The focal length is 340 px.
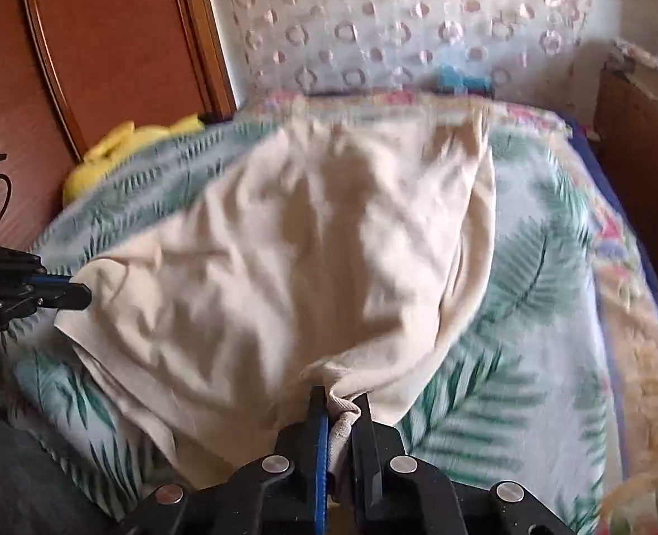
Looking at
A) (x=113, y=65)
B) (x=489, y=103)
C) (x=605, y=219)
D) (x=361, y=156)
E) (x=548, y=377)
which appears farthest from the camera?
(x=489, y=103)

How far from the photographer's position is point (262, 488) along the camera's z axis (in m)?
0.066

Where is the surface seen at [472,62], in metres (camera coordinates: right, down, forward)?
(0.838, -1.268, 1.695)

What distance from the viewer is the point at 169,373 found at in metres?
0.187

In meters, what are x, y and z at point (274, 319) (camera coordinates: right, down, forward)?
(-0.033, 0.031, 0.206)

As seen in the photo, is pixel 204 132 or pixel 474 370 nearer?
pixel 474 370

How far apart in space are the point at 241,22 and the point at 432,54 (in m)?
1.292

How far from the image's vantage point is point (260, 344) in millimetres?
188

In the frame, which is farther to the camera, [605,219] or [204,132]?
[605,219]

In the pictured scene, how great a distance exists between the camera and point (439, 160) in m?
0.306

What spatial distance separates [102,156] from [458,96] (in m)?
1.417

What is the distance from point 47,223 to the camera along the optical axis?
2.638 feet

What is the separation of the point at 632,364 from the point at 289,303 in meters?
0.574

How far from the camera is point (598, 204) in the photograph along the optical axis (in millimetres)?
729

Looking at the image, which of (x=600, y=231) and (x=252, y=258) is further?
(x=600, y=231)

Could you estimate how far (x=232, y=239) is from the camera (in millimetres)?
276

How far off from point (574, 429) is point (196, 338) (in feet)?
0.777

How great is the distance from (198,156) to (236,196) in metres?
0.222

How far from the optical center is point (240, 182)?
350mm

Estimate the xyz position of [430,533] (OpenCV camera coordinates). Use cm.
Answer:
(1.9, 4.8, 4.8)

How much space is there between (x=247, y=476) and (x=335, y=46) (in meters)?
2.356

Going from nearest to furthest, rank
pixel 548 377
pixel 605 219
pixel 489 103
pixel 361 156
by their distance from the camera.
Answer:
pixel 548 377, pixel 361 156, pixel 605 219, pixel 489 103

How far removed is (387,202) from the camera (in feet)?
0.815
